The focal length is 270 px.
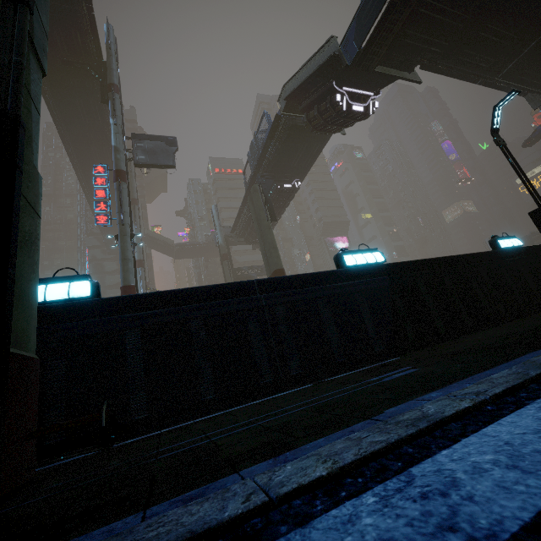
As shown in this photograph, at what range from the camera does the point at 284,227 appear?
75.1m

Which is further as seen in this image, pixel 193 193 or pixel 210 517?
pixel 193 193

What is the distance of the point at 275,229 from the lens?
234 feet

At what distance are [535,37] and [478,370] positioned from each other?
2367 cm

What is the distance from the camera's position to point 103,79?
2366 centimetres

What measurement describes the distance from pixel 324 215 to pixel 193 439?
2999 inches

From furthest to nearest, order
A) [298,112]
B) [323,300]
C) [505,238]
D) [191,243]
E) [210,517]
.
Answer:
1. [191,243]
2. [298,112]
3. [505,238]
4. [323,300]
5. [210,517]

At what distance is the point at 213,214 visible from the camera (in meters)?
40.0

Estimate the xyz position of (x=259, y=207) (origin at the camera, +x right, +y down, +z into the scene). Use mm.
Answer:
(-884, -5267, 22625)

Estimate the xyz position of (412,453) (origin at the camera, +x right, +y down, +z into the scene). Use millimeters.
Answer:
(589, 757, 1118)

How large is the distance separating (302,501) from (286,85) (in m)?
23.6

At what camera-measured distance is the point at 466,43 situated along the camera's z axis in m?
14.8

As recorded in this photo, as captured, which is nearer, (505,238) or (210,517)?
(210,517)

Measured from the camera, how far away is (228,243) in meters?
41.7

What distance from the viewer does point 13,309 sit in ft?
8.59

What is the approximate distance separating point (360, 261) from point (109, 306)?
16.1 ft

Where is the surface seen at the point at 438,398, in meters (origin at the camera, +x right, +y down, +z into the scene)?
(1.02, 0.78, 1.64)

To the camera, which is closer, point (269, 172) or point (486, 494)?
point (486, 494)

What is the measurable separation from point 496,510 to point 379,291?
213 inches

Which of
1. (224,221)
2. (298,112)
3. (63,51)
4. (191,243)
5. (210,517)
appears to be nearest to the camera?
(210,517)

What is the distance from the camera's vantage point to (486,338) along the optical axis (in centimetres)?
454

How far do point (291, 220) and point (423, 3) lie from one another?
210 feet

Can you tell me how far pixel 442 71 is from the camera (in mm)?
17047
